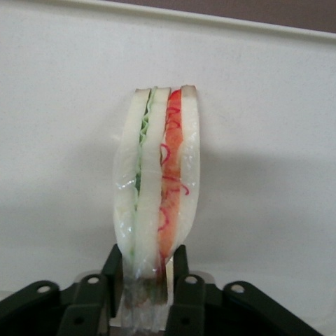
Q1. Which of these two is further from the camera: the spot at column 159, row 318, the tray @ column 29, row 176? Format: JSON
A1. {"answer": "tray @ column 29, row 176"}

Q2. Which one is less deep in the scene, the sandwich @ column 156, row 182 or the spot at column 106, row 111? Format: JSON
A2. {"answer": "sandwich @ column 156, row 182"}

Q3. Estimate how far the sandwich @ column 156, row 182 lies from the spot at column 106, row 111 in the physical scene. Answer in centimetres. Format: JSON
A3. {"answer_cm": 9.0}

